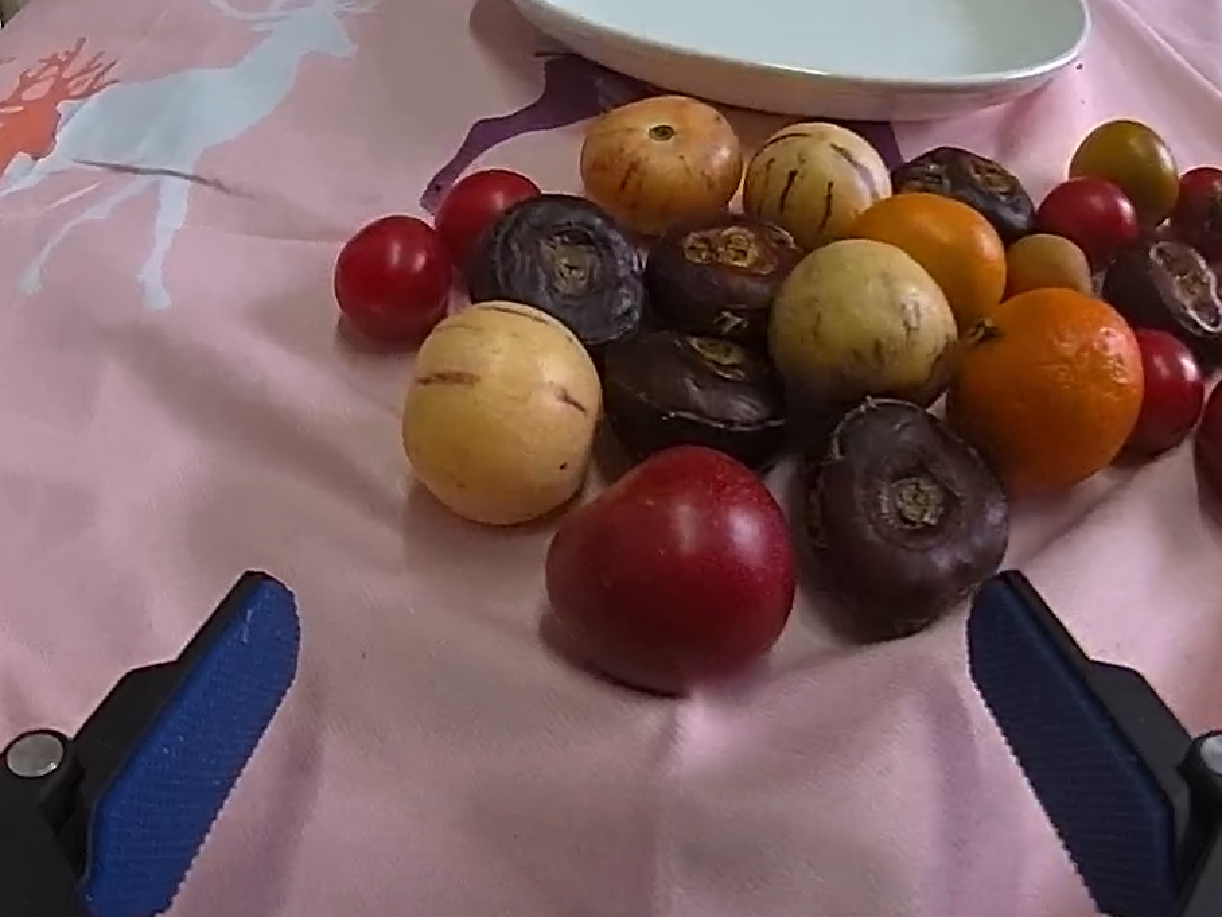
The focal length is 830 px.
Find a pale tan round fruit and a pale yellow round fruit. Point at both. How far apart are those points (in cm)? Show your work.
Pale tan round fruit: pixel (504, 404), depth ≈ 14.0 cm
Pale yellow round fruit: pixel (861, 319), depth ≈ 15.4 cm
Gap in the image plane ≈ 6.7 cm
Depth gap = 15.4 − 14.0 = 1.4 cm
Straight-line distance = √(gap in the image plane² + depth gap²) = √(6.7² + 1.4²) = 6.8 cm
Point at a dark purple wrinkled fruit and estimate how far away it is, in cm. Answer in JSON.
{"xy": [907, 520], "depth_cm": 14.3}
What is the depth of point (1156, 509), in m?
0.16
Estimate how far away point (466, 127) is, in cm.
26.7
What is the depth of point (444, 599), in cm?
14.8
